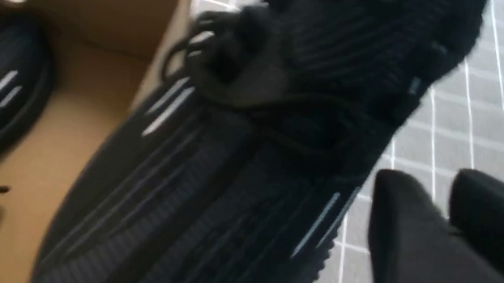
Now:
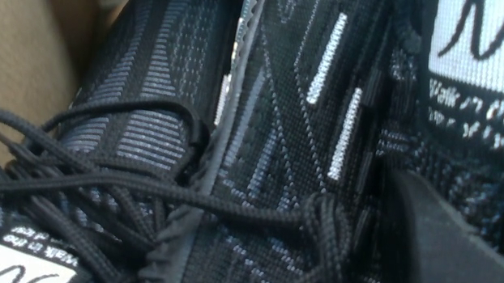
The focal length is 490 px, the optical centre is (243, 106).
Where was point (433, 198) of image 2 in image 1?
on the gripper
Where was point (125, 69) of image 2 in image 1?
out of view
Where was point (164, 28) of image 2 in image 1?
out of view
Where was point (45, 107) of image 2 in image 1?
out of view
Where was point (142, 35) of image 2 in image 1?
out of view
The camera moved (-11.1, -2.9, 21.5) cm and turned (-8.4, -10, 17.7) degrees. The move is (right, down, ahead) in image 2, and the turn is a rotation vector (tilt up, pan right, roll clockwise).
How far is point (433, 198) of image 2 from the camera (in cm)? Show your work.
In image 1: it moves with the camera, so can't triangulate
Depth by eye ≈ 8.5 cm
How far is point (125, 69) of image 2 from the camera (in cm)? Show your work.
In image 1: out of view, so can't triangulate
Depth by eye ≈ 19.3 cm
